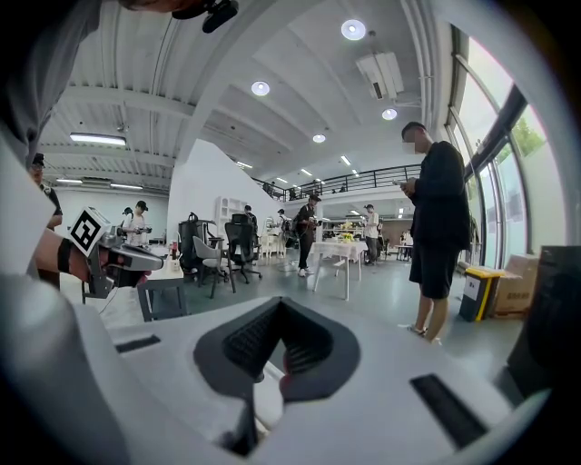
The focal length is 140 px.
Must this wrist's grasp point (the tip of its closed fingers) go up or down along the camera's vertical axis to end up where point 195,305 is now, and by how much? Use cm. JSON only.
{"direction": "down", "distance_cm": 76.9}

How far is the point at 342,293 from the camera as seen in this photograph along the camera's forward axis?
1.810m

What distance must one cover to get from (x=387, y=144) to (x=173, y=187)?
7115mm

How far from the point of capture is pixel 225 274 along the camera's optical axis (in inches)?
93.11

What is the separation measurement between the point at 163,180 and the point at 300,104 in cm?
570.6

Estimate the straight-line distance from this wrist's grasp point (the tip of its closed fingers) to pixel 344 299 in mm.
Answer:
1938

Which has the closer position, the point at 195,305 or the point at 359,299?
the point at 195,305

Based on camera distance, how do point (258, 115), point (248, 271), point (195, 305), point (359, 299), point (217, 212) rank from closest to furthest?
point (195, 305)
point (359, 299)
point (248, 271)
point (217, 212)
point (258, 115)

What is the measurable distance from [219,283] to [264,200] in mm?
3626

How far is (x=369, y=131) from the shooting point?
14.230 feet

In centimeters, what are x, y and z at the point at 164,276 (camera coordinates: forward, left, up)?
(88.4, 96.5, -36.5)

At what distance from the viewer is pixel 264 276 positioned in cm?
256.2

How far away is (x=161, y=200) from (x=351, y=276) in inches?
251.32

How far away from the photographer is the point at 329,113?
428.1 centimetres

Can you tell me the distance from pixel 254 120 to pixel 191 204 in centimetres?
487.2

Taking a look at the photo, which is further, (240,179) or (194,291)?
(240,179)

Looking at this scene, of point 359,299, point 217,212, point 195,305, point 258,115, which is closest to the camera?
point 195,305

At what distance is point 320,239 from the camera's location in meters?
5.851

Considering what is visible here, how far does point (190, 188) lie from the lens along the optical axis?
2.767 meters

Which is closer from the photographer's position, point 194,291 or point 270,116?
point 194,291

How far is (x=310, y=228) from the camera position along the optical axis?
102.95 inches

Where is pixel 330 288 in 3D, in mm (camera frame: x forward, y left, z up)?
(2025, -764, -900)

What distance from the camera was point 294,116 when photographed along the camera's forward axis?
4751 mm

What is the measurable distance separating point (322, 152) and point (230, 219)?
5.255 metres

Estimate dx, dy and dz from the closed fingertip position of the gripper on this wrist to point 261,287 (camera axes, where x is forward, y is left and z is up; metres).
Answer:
(1.925, 0.320, -0.812)

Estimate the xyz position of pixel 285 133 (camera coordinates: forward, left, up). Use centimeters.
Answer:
(578.7, -12.6, 479.5)

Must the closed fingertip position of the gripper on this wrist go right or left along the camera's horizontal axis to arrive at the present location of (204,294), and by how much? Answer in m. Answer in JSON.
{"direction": "left", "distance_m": 1.020}
